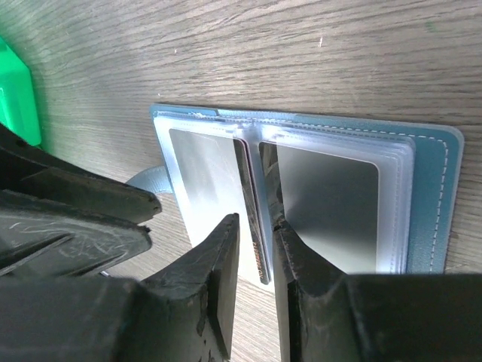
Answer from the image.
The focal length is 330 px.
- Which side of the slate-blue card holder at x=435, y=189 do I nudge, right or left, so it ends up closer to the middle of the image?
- Right.
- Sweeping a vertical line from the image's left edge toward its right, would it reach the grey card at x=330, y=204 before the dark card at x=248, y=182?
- No.
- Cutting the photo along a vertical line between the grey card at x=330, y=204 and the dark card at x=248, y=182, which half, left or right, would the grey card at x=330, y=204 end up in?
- Right.
